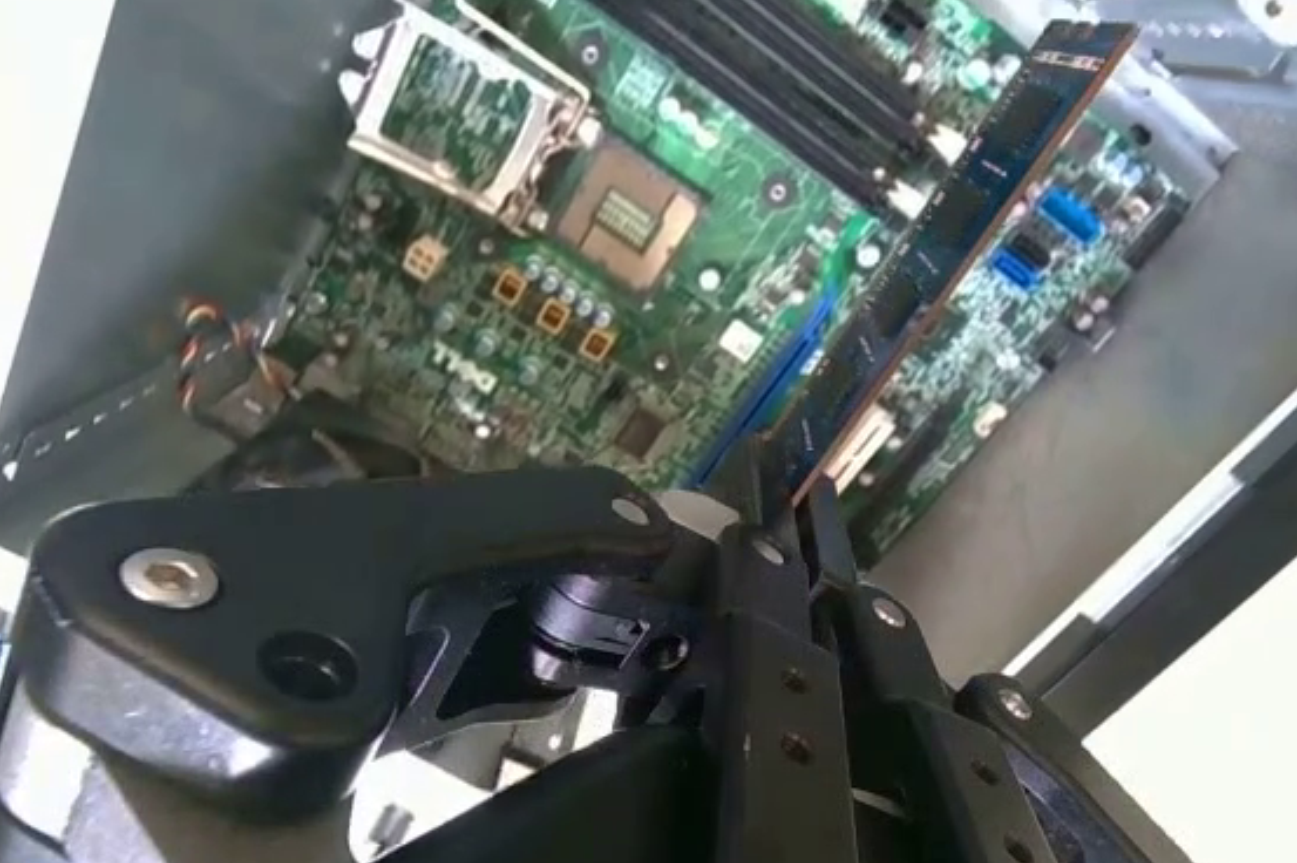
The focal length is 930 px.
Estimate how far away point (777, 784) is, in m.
0.076
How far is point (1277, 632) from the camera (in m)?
0.424
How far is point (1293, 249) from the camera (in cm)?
25.9
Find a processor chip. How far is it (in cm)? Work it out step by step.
Position in the image: (632, 214)
Endpoints: (596, 262), (660, 166)
Size in pixels = √((660 - 596)² + (262 - 166)²) = 115 px
True size ≈ 4.0 cm
Distance = focal length × true size / size in pixels = 930 × 4.0 / 115 = 32.3 cm
